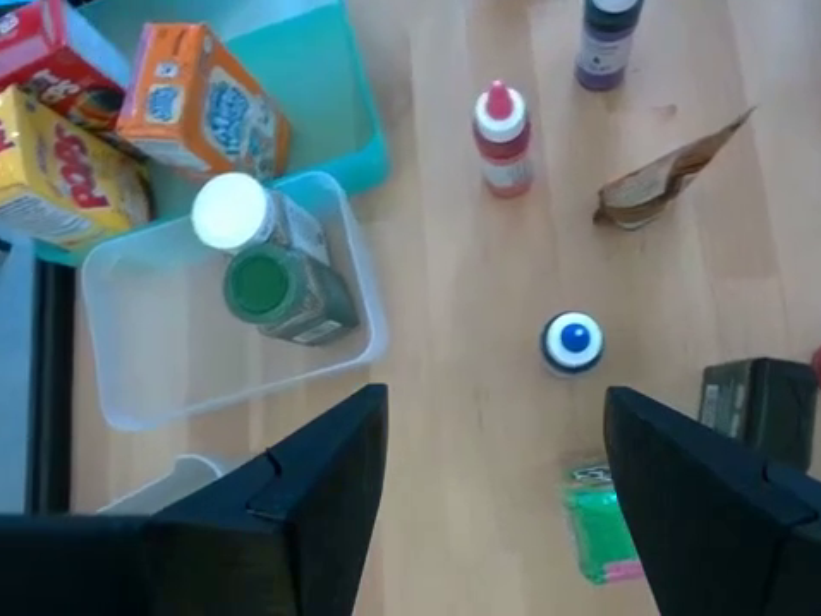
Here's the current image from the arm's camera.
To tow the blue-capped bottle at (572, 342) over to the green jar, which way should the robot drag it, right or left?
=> left
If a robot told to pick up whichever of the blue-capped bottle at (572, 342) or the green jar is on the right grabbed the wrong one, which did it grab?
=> the green jar
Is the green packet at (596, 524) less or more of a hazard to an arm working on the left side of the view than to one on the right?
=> less
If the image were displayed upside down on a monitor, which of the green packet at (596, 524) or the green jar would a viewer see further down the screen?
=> the green jar
